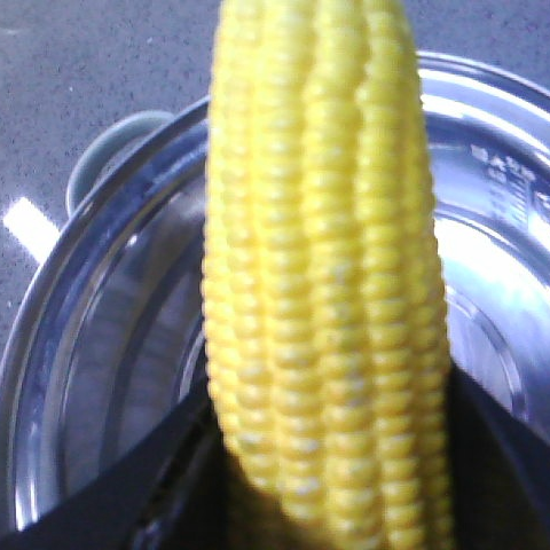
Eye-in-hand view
Question: fingers -> the corn: lateral, vertical, depth?
Answer: left: 3 mm, then up: 34 mm, then back: 19 mm

